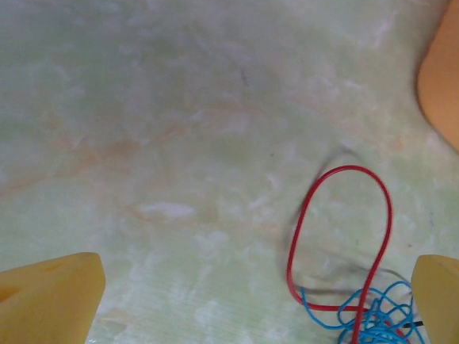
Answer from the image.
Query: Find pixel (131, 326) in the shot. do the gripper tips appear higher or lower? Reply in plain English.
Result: In the shot, the gripper tips appear higher than pixel (131, 326).
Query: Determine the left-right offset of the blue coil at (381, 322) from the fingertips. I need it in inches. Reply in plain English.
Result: Centering the tool tip on the blue coil at (381, 322) calls for a sideways translation of 3.4 in to the right.
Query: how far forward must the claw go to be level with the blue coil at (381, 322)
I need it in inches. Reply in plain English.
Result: The along-axis distance from the fingertips to the blue coil at (381, 322) works out to 2.4 in.
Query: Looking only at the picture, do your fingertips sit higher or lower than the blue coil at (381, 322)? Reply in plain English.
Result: The fingertips are higher in the picture.
